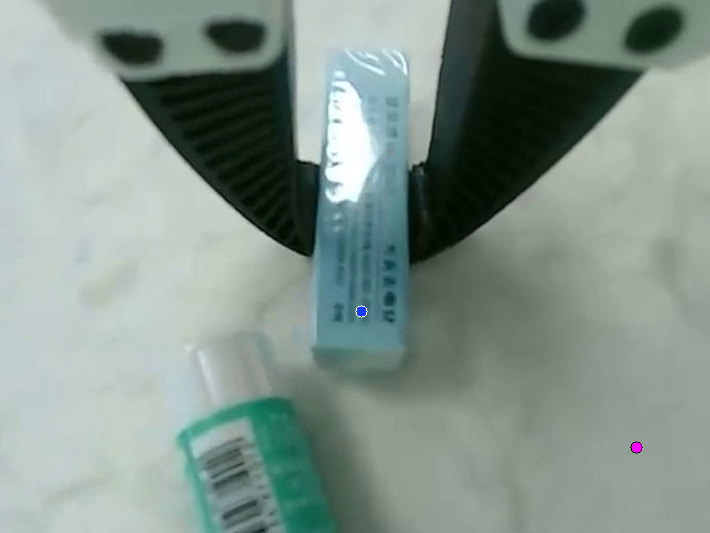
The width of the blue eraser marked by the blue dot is 1.7cm.
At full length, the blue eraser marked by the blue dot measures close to 6.5cm.
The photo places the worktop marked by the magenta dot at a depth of 11.0cm.
